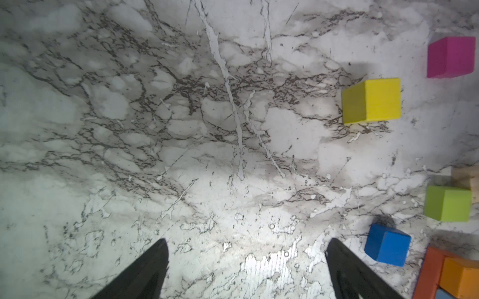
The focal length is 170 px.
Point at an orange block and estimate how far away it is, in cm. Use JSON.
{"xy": [429, 276], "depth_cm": 17.1}
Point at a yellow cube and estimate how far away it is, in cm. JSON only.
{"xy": [371, 99], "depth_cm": 13.2}
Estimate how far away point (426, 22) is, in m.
0.163
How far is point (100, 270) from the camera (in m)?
0.148
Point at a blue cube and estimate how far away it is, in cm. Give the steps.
Pixel: (388, 242)
Endpoints: (383, 262), (392, 228)
Size in the image = sqrt((392 - 383)^2 + (262 - 228)^2) = 35 px
True size ≈ 3.2 cm
Distance from the camera = focal length * true size / size in the image = 170 * 3.2 / 35 = 15.5 cm
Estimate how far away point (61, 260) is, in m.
0.145
